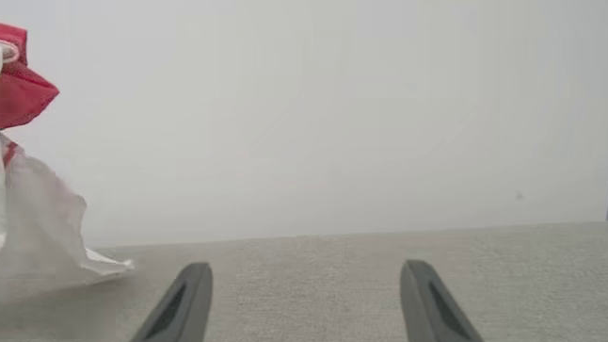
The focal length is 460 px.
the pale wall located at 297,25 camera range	19.3in.
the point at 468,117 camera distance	20.1in.
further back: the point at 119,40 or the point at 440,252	The point at 119,40.
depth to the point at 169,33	19.7in.
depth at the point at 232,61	19.9in.
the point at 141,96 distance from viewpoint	20.8in.
